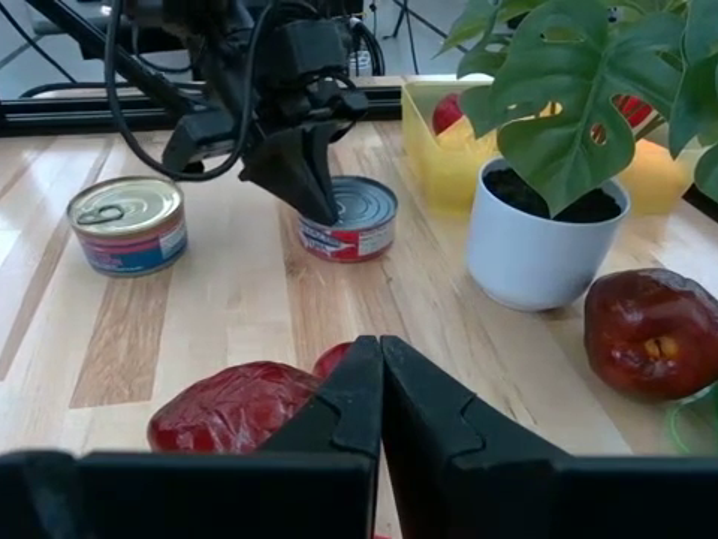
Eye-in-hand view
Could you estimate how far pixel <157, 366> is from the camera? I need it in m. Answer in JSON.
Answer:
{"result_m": 0.297}
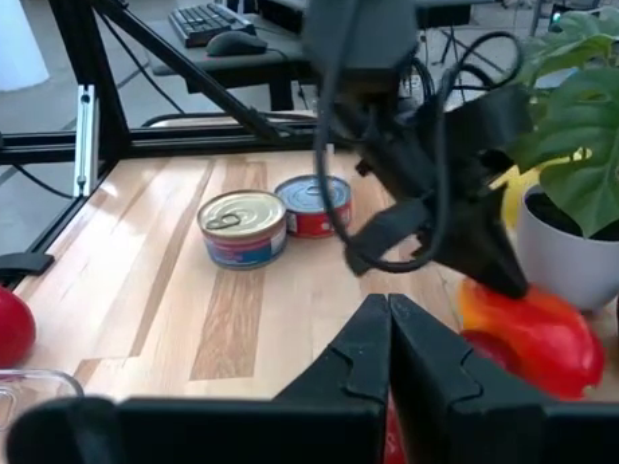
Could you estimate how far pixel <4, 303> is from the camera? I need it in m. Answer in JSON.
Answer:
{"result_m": 0.330}
